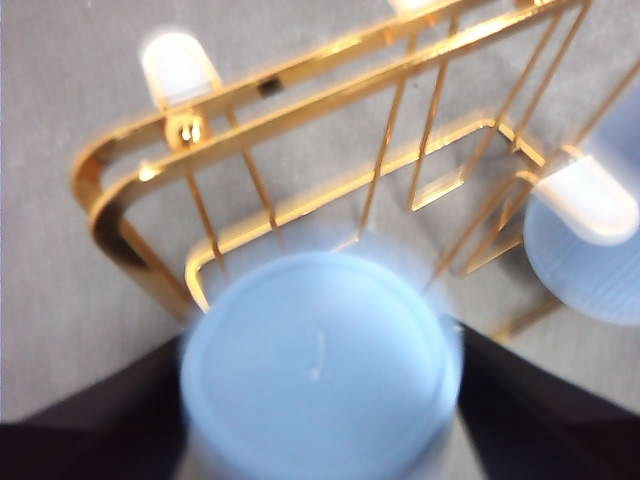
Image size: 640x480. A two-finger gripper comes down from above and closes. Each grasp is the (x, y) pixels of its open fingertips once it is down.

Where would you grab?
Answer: [[190, 238], [230, 223]]

